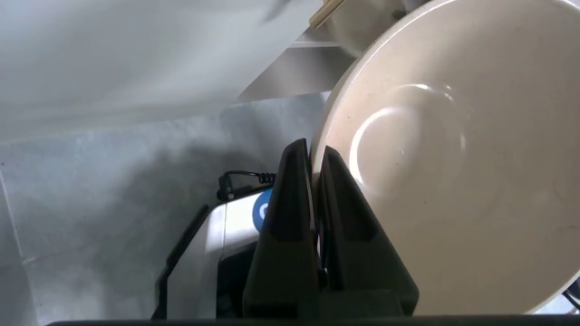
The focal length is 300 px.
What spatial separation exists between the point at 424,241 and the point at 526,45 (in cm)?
12.2

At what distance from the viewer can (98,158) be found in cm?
62.2

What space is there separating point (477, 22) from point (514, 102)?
57mm

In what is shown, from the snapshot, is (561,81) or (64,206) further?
(64,206)

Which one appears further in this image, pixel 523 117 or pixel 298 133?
pixel 298 133

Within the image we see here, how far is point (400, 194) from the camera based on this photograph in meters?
0.192

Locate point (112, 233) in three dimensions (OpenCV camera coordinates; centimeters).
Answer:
(-39.0, 14.4, 65.0)

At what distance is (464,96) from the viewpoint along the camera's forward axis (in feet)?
0.584

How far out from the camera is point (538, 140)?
17.1 centimetres

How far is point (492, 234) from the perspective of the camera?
0.609ft

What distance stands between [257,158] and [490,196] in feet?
2.165

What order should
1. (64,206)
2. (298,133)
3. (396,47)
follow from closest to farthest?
(396,47) < (64,206) < (298,133)

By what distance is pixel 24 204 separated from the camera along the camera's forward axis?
0.568 meters

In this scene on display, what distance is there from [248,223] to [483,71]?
1.462ft

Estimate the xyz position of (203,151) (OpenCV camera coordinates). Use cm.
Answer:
(-21.2, -4.1, 73.4)

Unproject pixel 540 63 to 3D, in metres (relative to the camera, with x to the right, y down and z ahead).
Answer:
(0.131, -0.055, 0.153)

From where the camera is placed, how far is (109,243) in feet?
2.127

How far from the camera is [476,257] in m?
0.183

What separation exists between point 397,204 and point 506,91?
90mm

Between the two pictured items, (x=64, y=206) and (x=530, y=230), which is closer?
(x=530, y=230)

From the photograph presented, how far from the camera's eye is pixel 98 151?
0.621 metres

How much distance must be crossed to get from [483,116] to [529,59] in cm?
3.7

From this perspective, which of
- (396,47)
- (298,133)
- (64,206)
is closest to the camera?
(396,47)
